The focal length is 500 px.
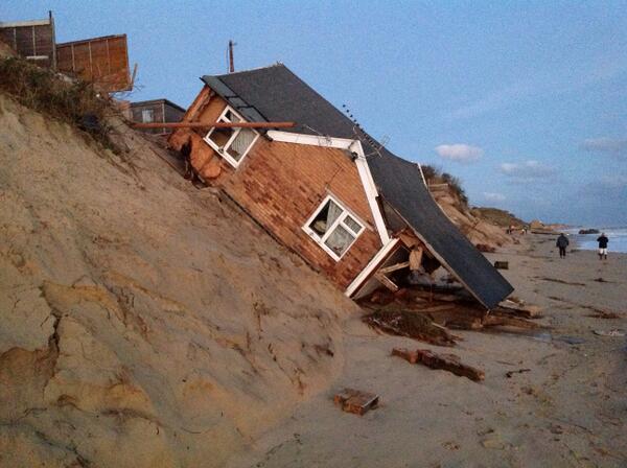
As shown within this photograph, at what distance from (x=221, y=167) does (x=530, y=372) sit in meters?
8.93

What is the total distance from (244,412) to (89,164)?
538 cm

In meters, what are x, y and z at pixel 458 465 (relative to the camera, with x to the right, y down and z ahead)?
(1.45, 2.32, 5.03)

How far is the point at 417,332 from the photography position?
10.2 meters

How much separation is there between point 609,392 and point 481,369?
1.90 m

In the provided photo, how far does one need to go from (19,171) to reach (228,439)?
15.0ft

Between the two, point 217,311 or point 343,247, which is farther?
point 343,247

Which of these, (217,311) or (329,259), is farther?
(329,259)

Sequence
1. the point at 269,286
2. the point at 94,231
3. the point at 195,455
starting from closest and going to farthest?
the point at 195,455
the point at 94,231
the point at 269,286

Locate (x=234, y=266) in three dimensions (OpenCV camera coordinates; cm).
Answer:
(-132, 55, 840)

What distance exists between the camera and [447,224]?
58.7ft

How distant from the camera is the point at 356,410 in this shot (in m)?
6.06

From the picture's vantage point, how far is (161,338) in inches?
218

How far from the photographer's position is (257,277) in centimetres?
887

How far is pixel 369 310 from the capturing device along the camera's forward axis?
469 inches

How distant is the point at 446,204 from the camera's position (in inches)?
1555

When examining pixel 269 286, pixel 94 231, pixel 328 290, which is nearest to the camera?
pixel 94 231

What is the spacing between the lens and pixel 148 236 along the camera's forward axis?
7328 millimetres

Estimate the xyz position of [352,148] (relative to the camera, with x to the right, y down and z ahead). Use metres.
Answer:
(0.94, -2.05, 12.05)

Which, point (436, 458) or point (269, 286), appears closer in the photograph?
point (436, 458)

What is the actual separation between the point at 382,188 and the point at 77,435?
943 cm

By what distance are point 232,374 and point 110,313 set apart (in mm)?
1517

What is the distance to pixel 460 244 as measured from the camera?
15445 mm
